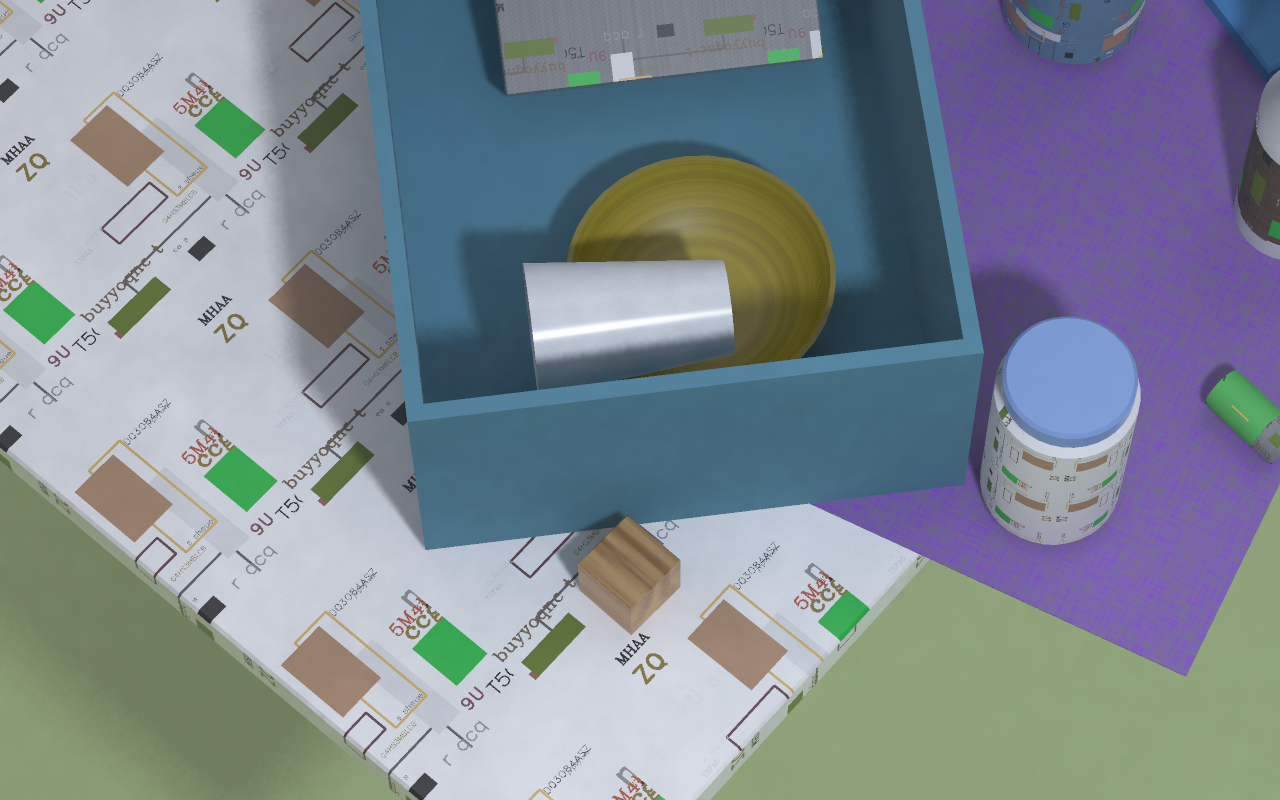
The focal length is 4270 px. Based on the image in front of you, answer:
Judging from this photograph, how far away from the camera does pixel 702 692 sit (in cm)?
231.3

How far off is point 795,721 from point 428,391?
88.6cm

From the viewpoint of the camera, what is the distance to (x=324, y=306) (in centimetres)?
241.3

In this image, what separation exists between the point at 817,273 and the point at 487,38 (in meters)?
0.253

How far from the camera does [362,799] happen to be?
318.2cm

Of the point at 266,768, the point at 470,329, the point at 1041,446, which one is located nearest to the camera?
the point at 1041,446

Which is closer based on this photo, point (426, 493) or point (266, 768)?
point (426, 493)

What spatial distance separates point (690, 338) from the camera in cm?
229.9

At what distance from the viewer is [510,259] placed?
242.0cm

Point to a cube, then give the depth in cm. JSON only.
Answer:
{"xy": [629, 574], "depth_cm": 230.0}

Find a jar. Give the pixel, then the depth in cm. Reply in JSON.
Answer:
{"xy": [1059, 430], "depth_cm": 222.0}

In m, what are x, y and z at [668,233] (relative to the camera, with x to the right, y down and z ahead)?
(0.016, -0.094, 2.417)

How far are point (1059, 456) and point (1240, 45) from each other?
35.7 centimetres

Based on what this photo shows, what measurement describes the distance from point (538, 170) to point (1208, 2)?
1.323 ft

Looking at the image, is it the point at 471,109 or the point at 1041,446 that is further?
the point at 471,109

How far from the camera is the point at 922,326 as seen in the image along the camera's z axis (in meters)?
2.391

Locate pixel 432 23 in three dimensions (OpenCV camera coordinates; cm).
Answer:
(-12.1, -21.9, 248.5)

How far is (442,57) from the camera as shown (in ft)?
8.122

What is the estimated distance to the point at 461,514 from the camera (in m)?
2.311
